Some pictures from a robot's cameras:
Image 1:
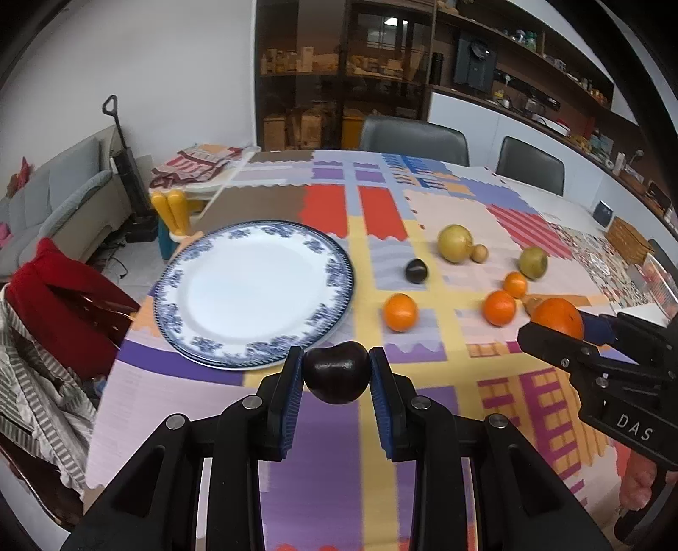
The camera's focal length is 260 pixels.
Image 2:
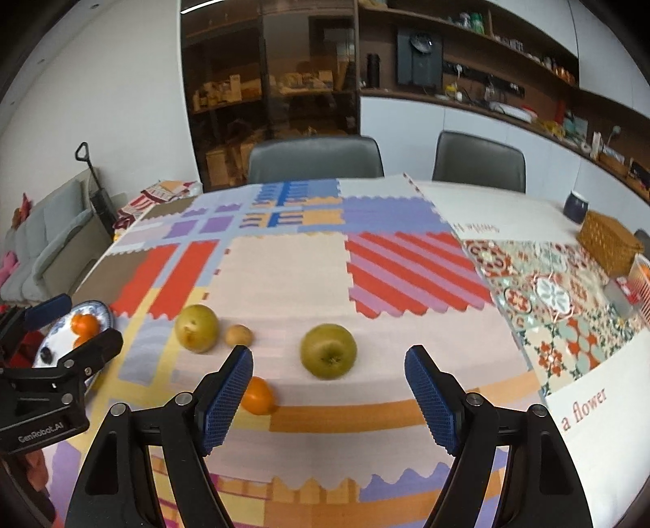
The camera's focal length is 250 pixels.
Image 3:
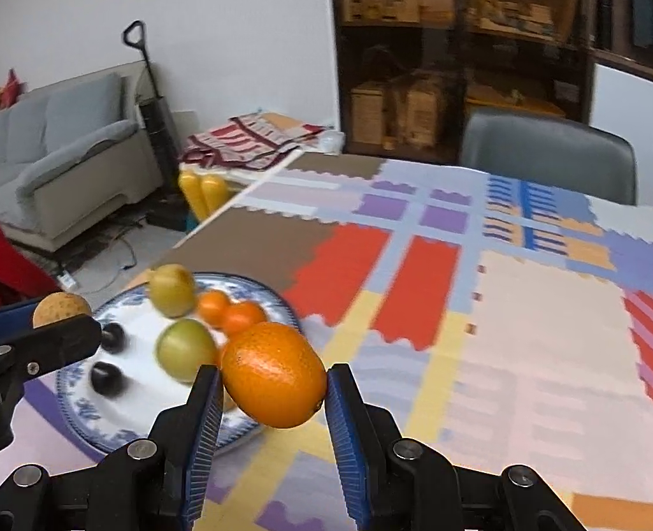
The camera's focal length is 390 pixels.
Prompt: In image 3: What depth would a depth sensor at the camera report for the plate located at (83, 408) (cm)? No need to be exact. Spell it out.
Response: twenty-five centimetres

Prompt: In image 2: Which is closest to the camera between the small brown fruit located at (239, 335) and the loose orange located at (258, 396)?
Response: the loose orange

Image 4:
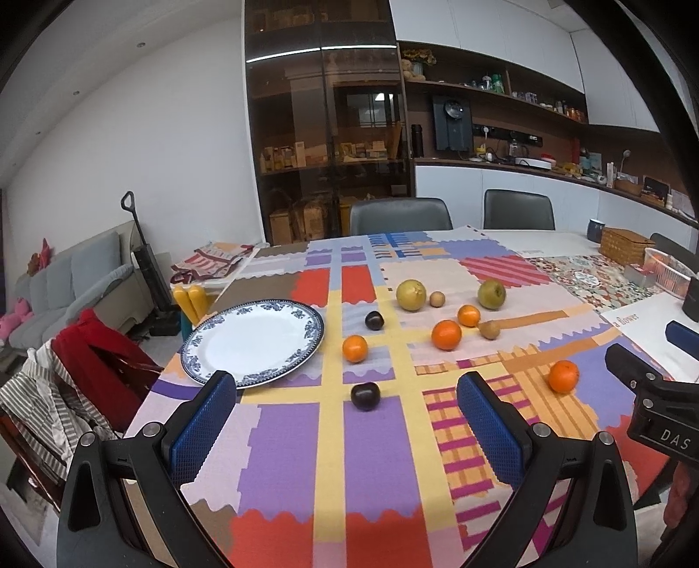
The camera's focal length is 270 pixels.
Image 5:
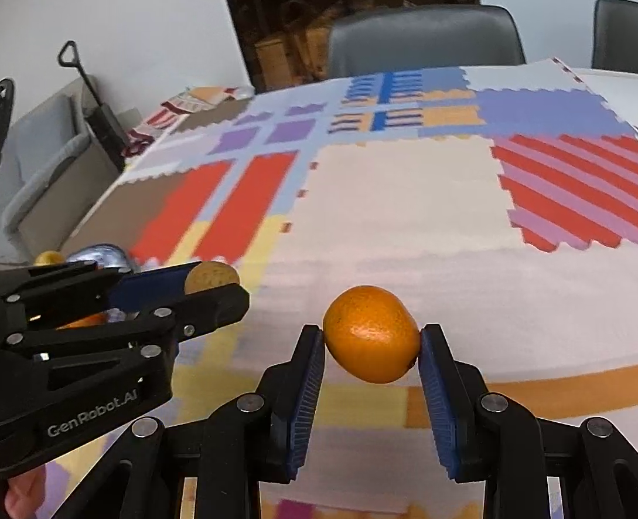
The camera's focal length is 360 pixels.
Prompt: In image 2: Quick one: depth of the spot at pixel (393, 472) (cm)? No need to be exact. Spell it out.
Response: fifteen centimetres

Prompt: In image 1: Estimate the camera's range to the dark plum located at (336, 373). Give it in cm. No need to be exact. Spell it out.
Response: ten centimetres

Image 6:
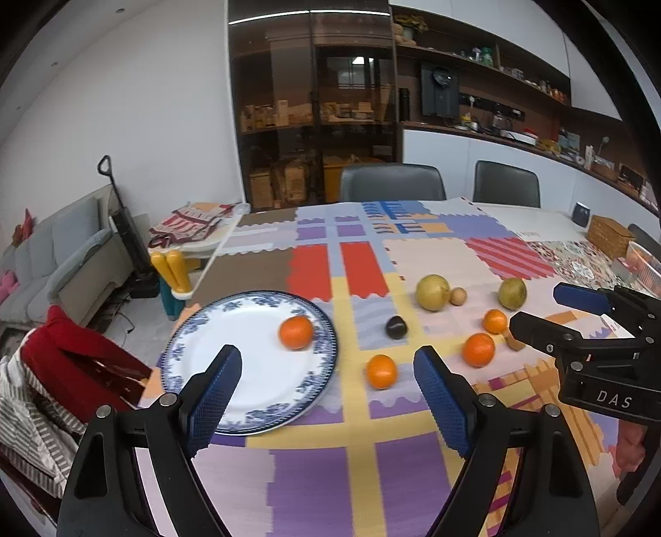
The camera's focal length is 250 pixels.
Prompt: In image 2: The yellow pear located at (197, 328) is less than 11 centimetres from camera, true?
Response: no

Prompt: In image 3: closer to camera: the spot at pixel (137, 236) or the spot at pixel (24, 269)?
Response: the spot at pixel (24, 269)

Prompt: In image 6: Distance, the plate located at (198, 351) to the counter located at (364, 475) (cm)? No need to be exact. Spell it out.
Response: twenty-four centimetres

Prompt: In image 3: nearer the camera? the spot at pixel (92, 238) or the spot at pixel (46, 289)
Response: the spot at pixel (46, 289)

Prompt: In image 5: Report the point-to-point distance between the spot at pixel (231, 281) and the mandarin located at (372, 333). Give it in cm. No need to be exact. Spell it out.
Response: nine centimetres

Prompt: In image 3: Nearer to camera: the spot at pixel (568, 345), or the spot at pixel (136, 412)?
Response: the spot at pixel (136, 412)

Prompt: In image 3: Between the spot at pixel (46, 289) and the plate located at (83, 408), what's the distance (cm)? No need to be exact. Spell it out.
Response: twenty-nine centimetres

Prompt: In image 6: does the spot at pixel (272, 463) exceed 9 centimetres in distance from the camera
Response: yes

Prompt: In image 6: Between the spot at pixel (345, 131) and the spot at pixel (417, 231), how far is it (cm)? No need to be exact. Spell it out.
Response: one hundred two centimetres

